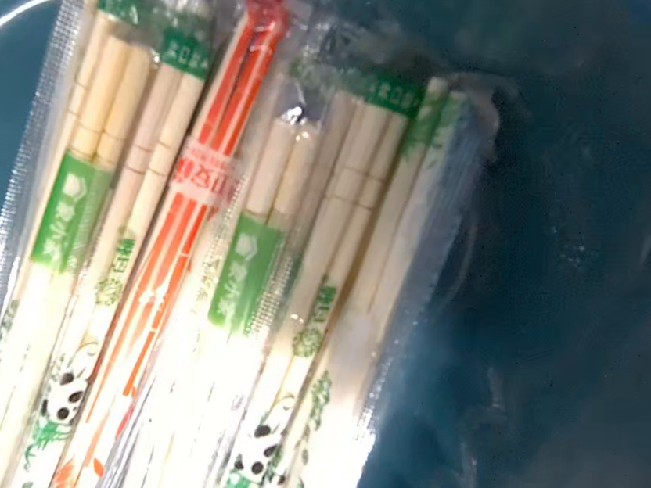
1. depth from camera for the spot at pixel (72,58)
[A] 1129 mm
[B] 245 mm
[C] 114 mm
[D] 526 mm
[C]
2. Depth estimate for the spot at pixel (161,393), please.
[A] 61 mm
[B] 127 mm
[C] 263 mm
[B]
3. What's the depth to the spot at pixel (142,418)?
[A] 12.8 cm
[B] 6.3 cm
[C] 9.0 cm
[A]
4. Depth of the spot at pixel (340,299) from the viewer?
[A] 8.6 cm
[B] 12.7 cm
[B]
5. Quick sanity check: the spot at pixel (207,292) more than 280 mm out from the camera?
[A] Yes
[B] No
[B]
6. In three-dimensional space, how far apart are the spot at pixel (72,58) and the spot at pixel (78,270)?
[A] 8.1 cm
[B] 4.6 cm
[B]
